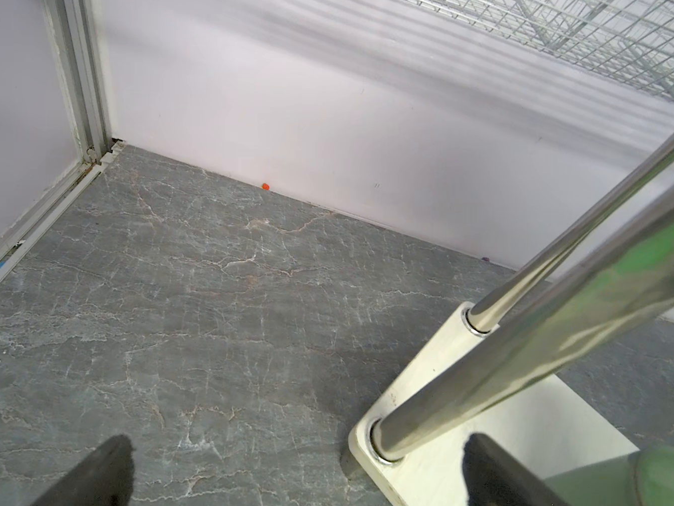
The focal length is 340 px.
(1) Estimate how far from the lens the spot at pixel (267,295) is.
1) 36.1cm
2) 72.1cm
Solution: 1)
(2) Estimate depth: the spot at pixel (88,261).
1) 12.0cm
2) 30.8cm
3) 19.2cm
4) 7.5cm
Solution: 2)
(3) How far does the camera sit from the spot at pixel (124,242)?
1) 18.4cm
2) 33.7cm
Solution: 2)
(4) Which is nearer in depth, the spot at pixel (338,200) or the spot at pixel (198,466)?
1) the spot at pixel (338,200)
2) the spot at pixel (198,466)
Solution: 2)
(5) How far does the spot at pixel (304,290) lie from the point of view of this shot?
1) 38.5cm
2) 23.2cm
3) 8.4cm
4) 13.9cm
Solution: 1)
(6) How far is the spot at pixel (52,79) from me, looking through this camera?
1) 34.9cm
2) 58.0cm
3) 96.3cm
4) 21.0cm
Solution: 1)
